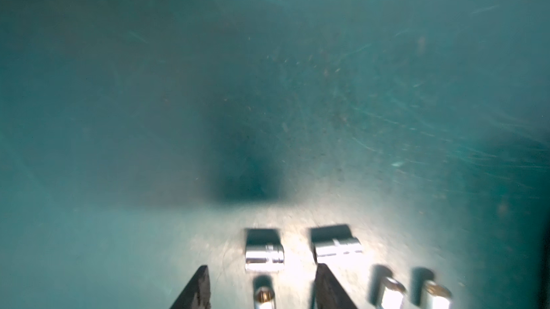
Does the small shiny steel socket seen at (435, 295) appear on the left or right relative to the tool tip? Right.
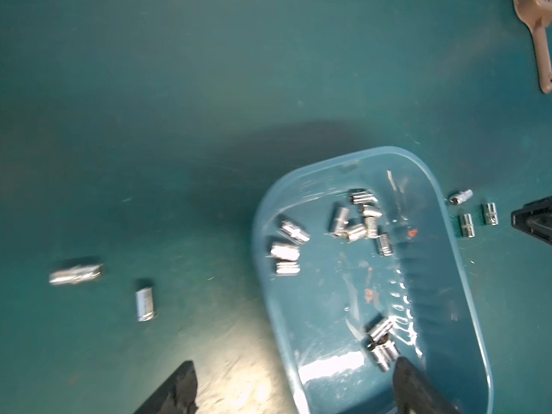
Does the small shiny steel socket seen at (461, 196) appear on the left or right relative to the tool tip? Right.
